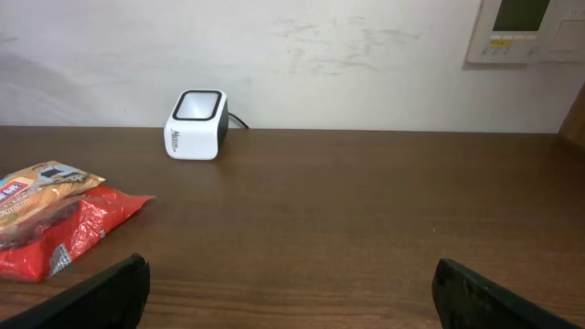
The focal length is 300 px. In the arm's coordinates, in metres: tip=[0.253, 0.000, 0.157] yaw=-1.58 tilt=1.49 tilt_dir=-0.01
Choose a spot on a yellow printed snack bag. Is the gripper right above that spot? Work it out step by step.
Yellow printed snack bag: at (49, 181)
Going straight down, the gripper lands: below the image
Offset right in the image ≈ -0.303 m
Offset up in the image ≈ 0.241 m
Image right, in the arm's axes = (cos(yaw), sin(yaw)) = (cos(-1.58), sin(-1.58)) = (-0.009, -1.000)
Image up, in the arm's axes = (-sin(yaw), cos(yaw)) = (1.000, -0.009)
Move = offset right × image right + offset up × image up = -0.303 × (-0.009, -1.000) + 0.241 × (1.000, -0.009) = (0.244, 0.301) m
New position = tip + move = (0.253, 0.000) + (0.244, 0.301) = (0.497, 0.301) m
Distance to move = √(0.244² + 0.301²) = 0.387 m
Lined up (within 0.02 m)? 0.387 ≥ 0.02, so no
